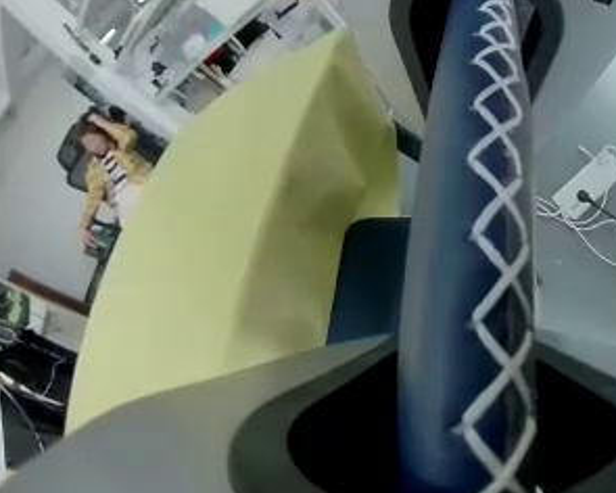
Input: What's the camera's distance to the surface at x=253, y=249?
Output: around 286 mm
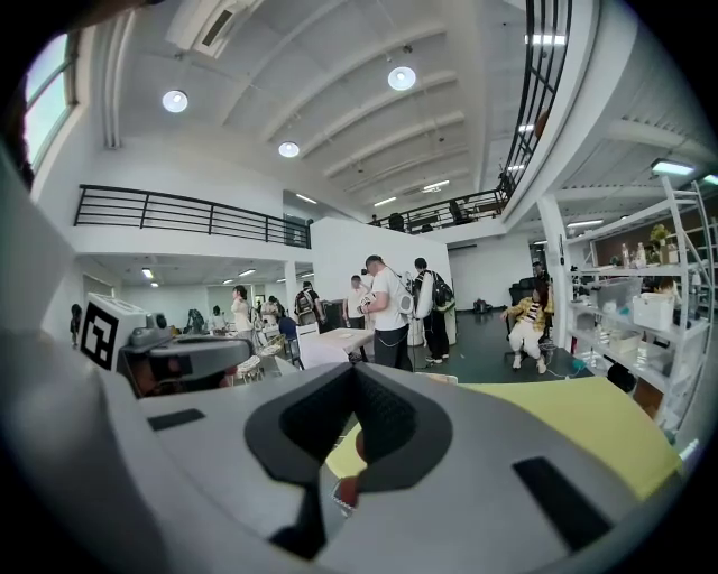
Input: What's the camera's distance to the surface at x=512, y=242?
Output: around 4483 mm
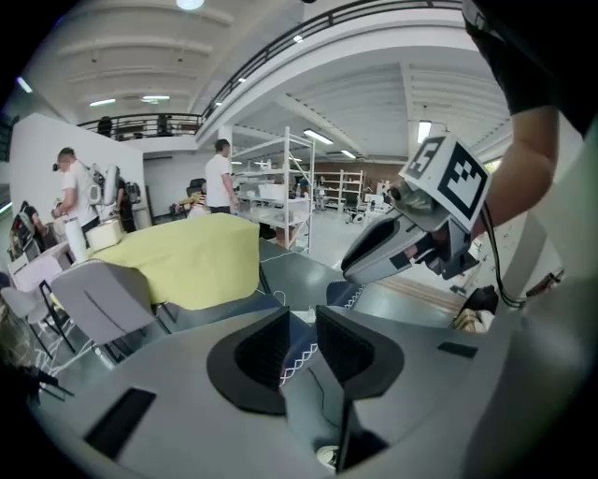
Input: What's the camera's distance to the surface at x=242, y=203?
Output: around 3269 mm
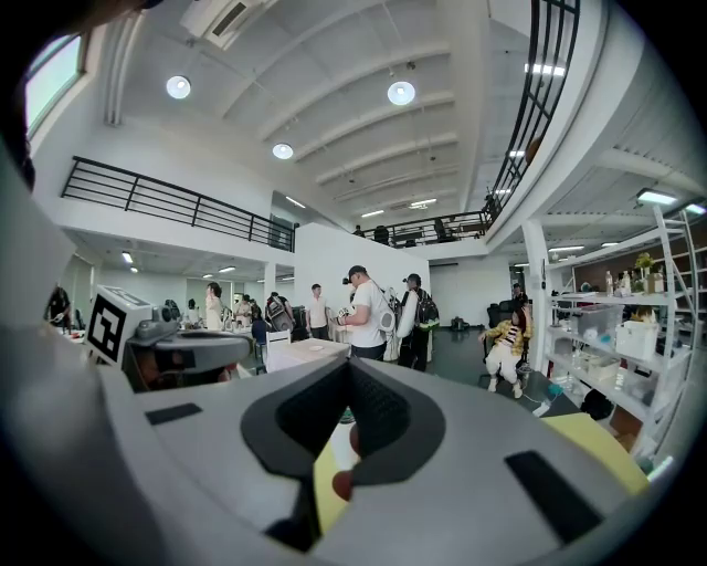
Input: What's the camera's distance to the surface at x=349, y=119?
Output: around 3996 mm
